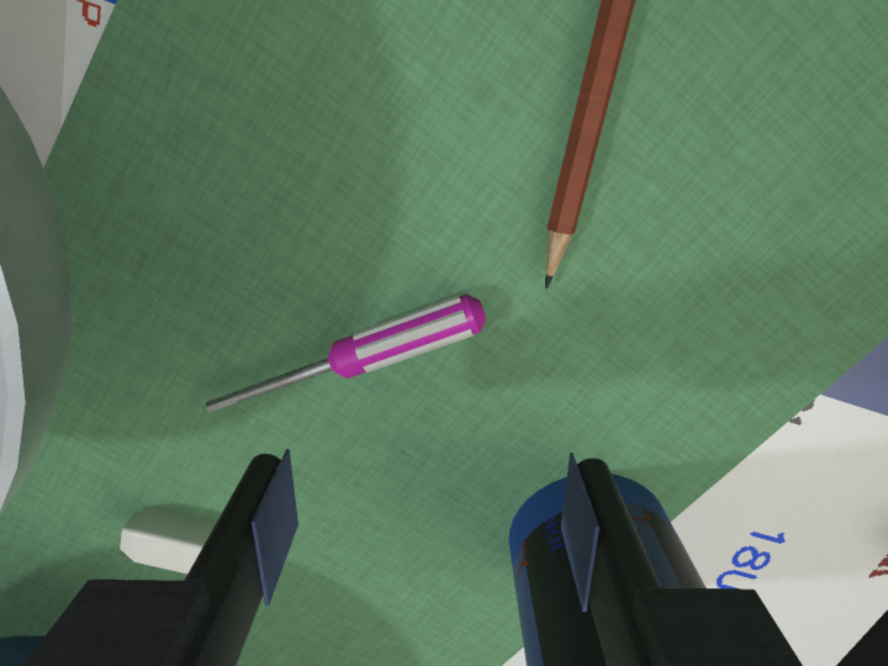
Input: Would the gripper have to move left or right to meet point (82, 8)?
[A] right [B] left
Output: [B] left
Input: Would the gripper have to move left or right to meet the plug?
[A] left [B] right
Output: [A] left
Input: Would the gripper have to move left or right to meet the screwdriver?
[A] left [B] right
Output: [A] left
